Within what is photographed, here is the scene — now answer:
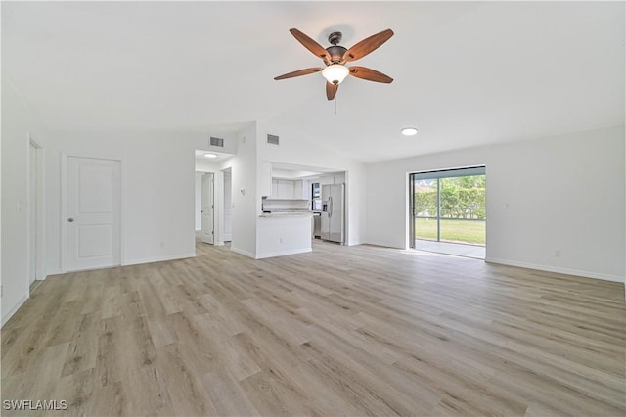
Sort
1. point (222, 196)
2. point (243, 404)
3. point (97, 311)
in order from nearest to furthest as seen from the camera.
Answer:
1. point (243, 404)
2. point (97, 311)
3. point (222, 196)

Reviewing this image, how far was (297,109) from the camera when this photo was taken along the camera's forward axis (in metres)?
4.74

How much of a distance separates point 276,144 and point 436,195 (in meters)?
5.65

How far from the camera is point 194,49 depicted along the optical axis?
8.56 feet

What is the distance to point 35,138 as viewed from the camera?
3.35m

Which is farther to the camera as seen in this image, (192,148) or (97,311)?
(192,148)

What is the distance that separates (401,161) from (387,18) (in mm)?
4668

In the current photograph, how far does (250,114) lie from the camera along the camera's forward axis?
479 cm

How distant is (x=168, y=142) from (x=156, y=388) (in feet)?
15.7

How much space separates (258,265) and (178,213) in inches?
82.8

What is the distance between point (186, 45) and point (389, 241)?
6194 millimetres

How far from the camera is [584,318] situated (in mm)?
2553

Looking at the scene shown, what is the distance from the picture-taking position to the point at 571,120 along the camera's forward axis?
3869 mm

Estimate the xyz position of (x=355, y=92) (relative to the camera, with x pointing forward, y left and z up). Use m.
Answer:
(3.90, -0.67, 1.81)

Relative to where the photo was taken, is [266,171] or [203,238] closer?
[266,171]

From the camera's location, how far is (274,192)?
30.7ft

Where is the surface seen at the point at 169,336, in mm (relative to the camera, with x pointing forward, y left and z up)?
(2199, 1262, -1125)

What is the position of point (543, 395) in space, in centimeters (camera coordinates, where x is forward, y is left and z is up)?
(153, -141, -115)

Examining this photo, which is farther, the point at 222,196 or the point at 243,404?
the point at 222,196

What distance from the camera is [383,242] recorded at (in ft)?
23.5

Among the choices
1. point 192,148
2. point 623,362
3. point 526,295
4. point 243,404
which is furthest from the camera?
point 192,148

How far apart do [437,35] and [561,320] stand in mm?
3154

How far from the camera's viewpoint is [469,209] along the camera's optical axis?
791 centimetres
